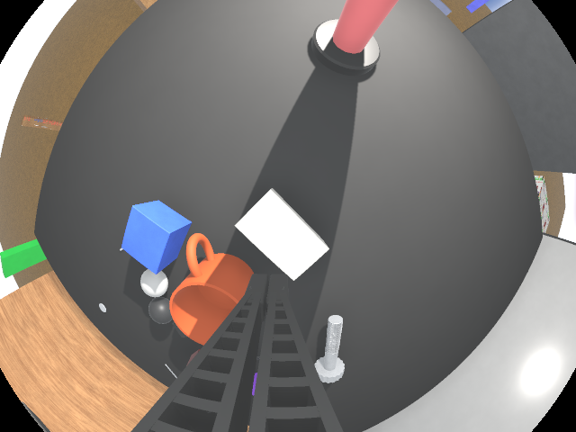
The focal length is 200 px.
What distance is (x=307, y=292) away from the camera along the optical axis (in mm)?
250

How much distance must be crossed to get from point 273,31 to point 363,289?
0.372m

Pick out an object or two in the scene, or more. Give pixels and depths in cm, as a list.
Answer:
- bolt (331, 352): 23.5 cm
- ball (154, 283): 20.5 cm
- cube (155, 235): 17.4 cm
- mug (206, 301): 23.9 cm
- block (282, 235): 19.9 cm

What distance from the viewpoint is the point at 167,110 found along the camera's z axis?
0.203 m

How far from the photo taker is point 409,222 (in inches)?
9.45

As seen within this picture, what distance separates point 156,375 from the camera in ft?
0.922

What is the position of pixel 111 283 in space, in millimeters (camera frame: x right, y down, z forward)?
(-304, 117, 240)

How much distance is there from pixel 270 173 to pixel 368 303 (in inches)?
8.83

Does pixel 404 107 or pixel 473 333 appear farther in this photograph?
pixel 473 333

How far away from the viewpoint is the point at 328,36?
6.94 inches

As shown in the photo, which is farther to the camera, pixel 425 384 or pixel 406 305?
pixel 425 384

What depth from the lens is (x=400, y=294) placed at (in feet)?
0.850

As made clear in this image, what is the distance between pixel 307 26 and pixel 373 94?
0.134m

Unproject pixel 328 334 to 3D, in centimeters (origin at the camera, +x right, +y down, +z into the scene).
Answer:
(5.4, 15.7, 23.3)

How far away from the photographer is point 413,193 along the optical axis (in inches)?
9.20

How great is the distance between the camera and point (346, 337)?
26.8 centimetres

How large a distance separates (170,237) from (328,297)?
0.677 feet

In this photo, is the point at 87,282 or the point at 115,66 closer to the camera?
the point at 115,66
